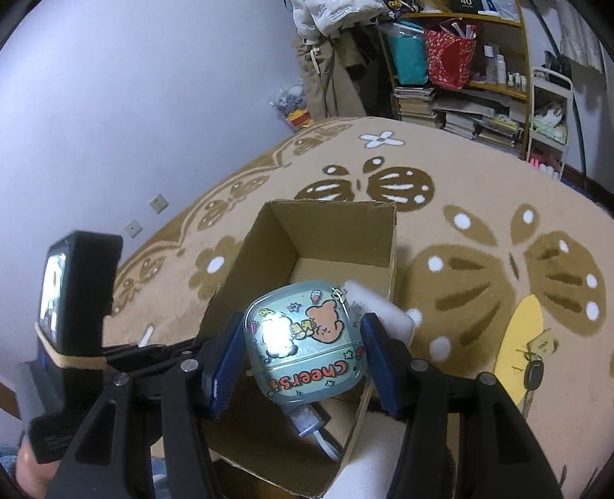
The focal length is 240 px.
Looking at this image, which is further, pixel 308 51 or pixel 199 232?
pixel 308 51

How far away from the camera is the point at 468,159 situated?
14.41 inches

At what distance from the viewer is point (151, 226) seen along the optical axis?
117.3 cm

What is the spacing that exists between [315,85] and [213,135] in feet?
1.989

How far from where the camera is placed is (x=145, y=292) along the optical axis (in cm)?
41.1

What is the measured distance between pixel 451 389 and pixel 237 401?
0.251 meters

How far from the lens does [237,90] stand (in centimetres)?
109.9

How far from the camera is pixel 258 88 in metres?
1.152

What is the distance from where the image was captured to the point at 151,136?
3.165 feet

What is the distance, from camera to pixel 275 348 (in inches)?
3.85

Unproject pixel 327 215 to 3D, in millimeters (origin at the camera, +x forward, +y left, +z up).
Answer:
(254, -22, 36)

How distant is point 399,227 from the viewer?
321 mm

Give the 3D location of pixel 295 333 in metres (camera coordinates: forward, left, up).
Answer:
(0.100, 0.005, -0.036)

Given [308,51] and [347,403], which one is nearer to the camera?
[347,403]

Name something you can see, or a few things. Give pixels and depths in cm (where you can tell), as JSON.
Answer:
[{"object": "pale blue cartoon case", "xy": [305, 340], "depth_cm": 9.8}, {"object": "box", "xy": [337, 237], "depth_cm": 27.9}, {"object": "black key", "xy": [531, 364]}]

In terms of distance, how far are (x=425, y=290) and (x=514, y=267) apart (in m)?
0.130

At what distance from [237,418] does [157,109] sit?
1319 mm

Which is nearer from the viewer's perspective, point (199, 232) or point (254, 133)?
point (199, 232)
